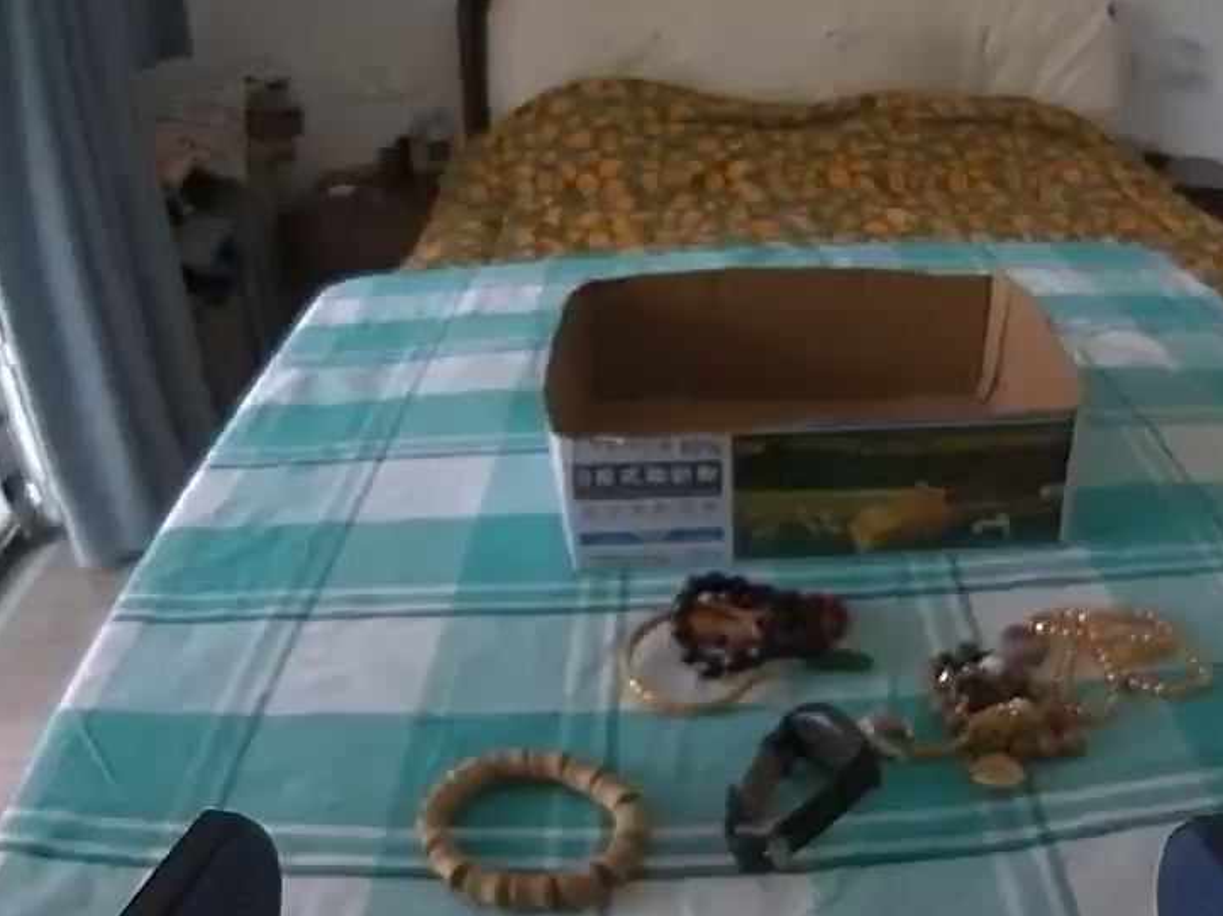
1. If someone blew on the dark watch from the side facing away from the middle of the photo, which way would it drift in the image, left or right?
Left.
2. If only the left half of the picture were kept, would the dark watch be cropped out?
Yes.
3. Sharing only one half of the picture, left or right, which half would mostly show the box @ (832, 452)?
Right.
